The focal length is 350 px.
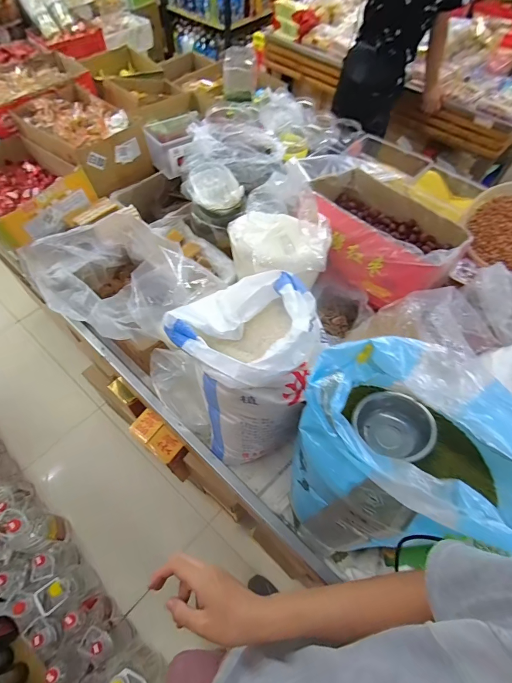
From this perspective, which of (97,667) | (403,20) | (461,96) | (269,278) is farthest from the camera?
(461,96)

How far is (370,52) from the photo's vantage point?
1685mm

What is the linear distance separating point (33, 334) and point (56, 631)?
1.491m

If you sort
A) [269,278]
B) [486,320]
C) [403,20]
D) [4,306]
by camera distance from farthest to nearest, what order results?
[4,306] > [403,20] > [486,320] > [269,278]

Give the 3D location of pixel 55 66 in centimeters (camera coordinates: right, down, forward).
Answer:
(-79.2, -108.2, 143.7)

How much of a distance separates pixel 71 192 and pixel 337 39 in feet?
6.279

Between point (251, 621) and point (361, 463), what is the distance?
0.238 m

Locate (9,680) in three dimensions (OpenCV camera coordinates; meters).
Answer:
(-0.797, 1.096, 1.049)

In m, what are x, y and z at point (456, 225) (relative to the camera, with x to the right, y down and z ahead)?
(0.612, -0.352, 1.103)

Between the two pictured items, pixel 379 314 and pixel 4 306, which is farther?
pixel 4 306

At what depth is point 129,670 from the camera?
0.999 m

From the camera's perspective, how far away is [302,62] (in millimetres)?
2279

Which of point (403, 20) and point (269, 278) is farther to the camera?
point (403, 20)

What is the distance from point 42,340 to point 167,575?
6.341 feet

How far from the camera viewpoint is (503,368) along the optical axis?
2.281 ft

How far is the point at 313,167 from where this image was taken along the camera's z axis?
1.320m

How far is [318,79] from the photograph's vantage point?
2236 mm

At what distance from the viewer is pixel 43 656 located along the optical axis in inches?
46.52

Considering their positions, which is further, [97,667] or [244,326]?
[97,667]

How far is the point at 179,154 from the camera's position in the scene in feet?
3.993

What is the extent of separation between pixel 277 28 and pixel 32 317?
2.322 meters

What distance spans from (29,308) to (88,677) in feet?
6.009

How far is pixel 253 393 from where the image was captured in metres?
0.676
